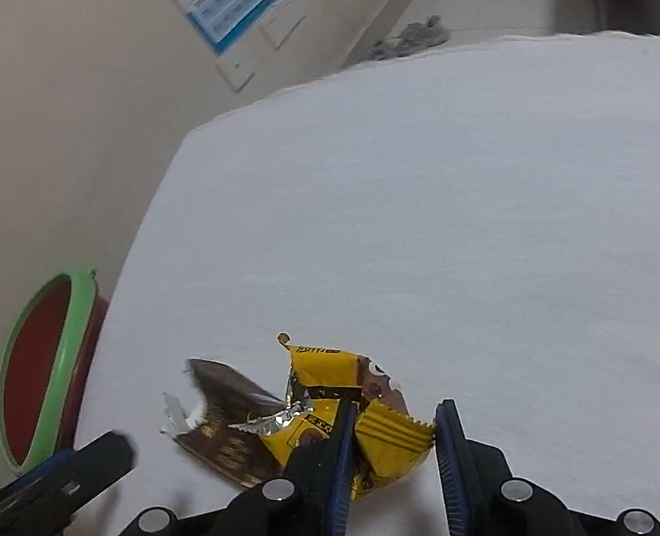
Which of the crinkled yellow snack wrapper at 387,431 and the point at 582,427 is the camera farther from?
point at 582,427
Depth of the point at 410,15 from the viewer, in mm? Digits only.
1301
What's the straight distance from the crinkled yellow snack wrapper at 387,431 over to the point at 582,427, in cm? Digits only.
9.4
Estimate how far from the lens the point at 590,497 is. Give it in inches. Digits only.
4.7
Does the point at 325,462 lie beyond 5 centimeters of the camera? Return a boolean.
True
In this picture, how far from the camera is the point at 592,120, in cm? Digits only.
20.7
